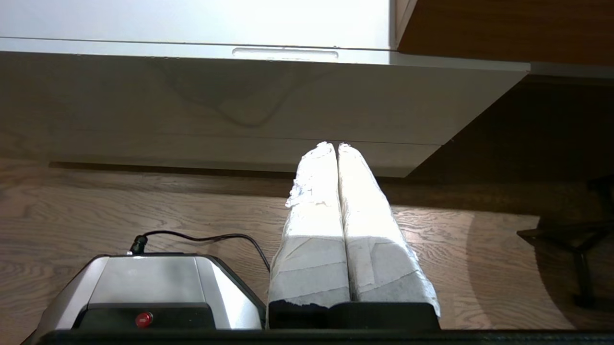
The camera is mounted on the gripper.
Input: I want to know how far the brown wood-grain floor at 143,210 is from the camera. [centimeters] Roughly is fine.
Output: 90
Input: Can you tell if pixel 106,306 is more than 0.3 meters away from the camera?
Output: yes
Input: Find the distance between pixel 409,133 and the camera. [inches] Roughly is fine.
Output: 21
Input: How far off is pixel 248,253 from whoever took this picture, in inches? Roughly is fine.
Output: 34
